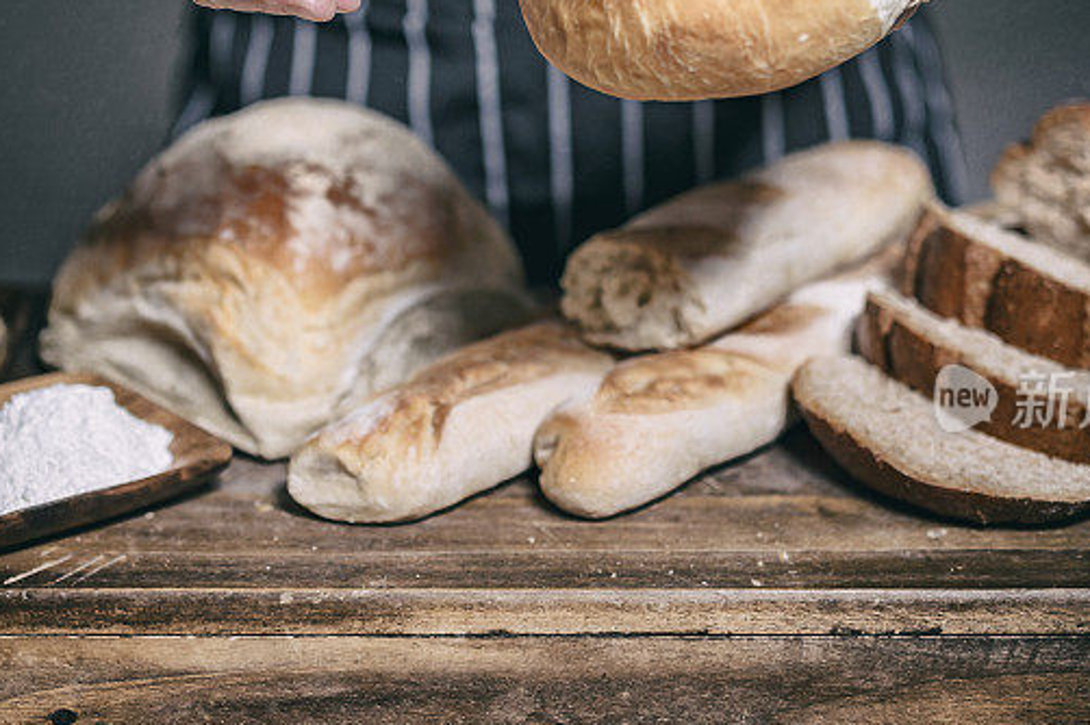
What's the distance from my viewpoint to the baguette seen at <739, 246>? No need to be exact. 91 centimeters
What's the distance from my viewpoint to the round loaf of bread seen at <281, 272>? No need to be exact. 89 centimeters
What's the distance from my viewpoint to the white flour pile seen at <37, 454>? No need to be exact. 83 centimeters
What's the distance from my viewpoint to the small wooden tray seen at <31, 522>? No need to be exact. 80 centimeters
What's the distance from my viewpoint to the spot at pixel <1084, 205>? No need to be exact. 102 centimeters
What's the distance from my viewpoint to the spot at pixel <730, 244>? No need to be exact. 91 centimeters
